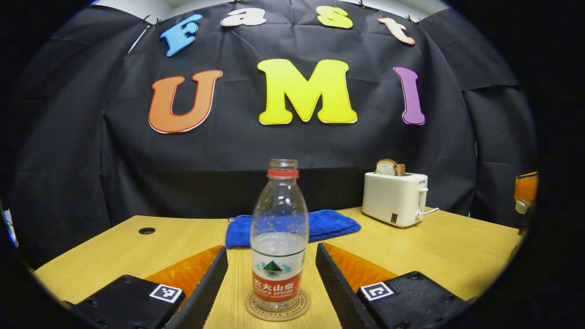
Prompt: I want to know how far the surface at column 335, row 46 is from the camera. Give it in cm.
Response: 61.4 centimeters

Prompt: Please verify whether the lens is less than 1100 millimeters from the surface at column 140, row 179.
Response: yep

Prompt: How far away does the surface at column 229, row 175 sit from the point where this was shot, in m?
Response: 0.529 meters

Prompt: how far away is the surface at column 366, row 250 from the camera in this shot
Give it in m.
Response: 0.315 meters

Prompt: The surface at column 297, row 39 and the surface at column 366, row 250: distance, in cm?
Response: 83.7 centimeters

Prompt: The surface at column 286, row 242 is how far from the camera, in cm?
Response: 15.1 centimeters

